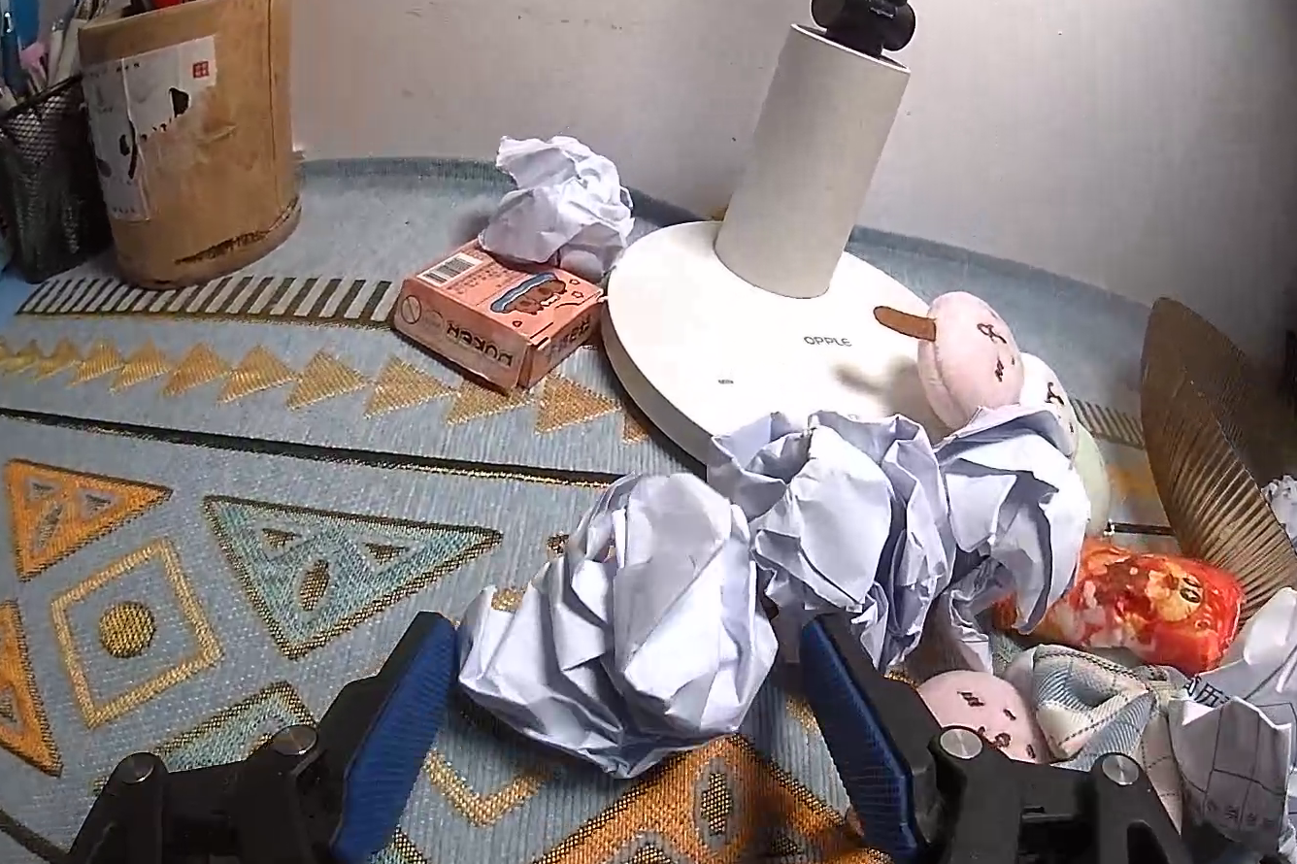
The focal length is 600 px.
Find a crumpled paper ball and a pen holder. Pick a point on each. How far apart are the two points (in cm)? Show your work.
Crumpled paper ball: pixel (621, 643), depth ≈ 9.7 cm
Pen holder: pixel (194, 137), depth ≈ 15.1 cm
Offset in the image plane ≈ 21.7 cm
Depth offset = 15.1 − 9.7 = 5.4 cm
Distance = √(offset in the image plane² + depth offset²) = √(21.7² + 5.4²) = 22.4 cm
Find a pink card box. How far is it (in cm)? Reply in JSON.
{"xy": [493, 312], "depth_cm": 17.5}
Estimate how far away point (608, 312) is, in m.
0.192
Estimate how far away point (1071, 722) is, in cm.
9.2
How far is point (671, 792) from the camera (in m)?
0.116
